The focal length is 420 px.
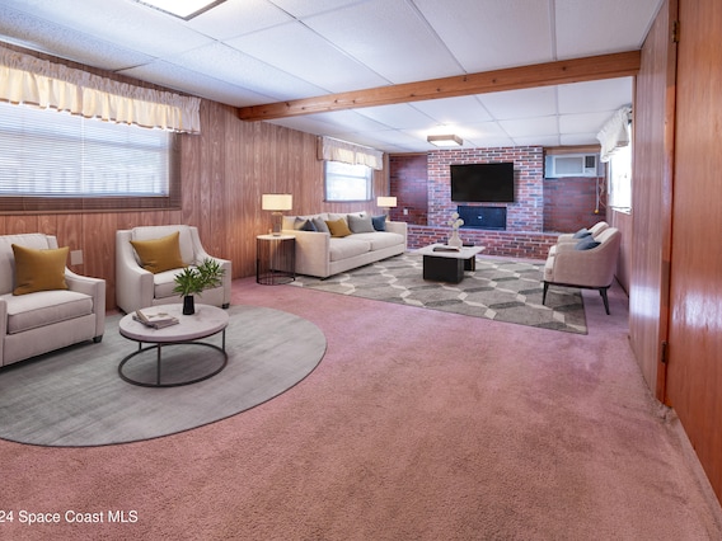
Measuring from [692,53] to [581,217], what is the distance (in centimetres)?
701

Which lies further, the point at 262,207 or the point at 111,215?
the point at 262,207

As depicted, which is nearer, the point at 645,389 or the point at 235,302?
the point at 645,389

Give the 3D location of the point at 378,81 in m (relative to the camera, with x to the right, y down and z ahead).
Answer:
(0.18, -1.91, 4.29)

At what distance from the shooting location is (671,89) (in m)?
2.14

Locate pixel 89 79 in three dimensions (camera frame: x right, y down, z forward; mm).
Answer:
(-2457, -1734, 3926)

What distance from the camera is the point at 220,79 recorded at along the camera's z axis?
430 centimetres

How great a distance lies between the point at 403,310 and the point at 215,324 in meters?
2.07

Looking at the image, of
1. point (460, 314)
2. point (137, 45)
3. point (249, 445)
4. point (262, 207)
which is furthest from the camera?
point (262, 207)

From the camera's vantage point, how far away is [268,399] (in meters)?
2.40

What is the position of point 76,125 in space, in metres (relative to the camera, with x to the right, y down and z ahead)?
(-2.62, -1.34, 4.00)

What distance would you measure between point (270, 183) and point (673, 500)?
19.3ft

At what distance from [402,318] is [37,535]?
301 cm

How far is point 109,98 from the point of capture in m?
4.11

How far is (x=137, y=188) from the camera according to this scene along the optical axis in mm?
4575

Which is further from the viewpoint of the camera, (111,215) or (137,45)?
(111,215)

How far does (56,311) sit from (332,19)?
2.78 meters

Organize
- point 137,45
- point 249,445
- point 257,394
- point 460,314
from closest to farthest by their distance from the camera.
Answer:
point 249,445 → point 257,394 → point 137,45 → point 460,314

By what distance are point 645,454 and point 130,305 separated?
4.00 meters

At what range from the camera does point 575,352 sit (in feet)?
10.2

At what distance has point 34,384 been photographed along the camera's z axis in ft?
8.56

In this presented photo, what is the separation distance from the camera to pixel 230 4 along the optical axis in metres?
2.72

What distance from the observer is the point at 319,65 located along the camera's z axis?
3.82 meters
